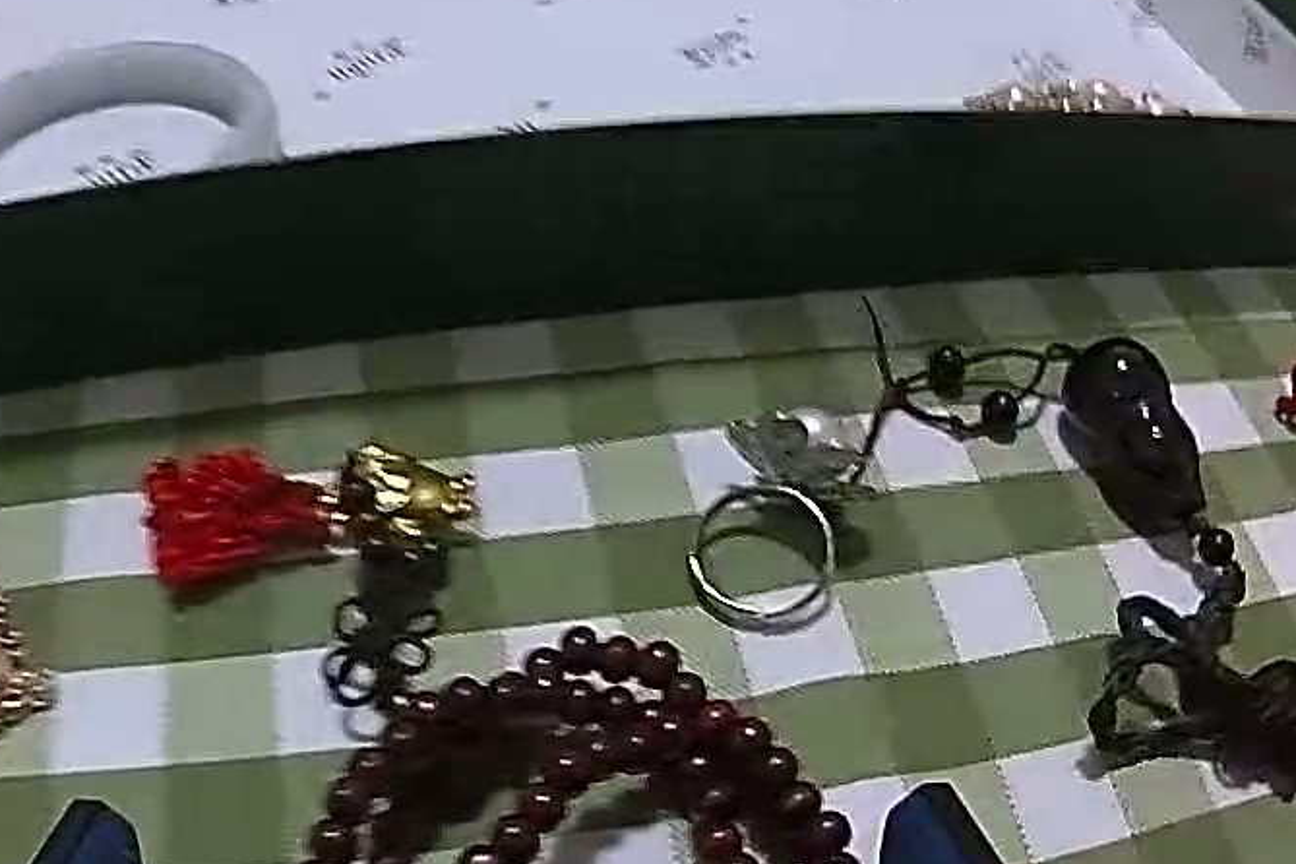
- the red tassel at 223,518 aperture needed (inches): 0.6
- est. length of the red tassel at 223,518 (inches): 0.9
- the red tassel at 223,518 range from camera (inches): 5.9
